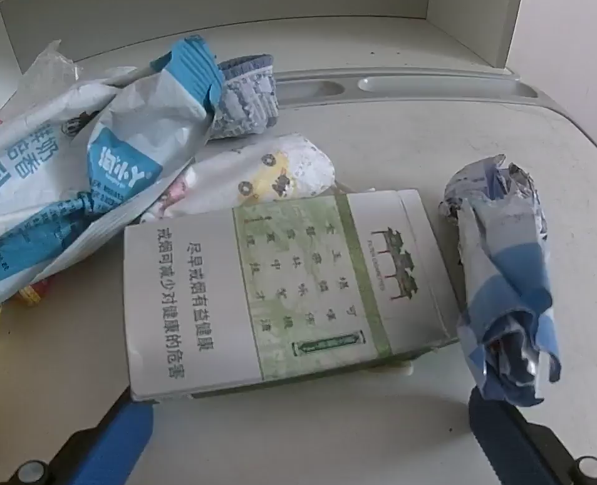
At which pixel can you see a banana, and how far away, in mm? I don't see any banana in this image.
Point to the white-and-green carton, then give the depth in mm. (285, 293), 110 mm
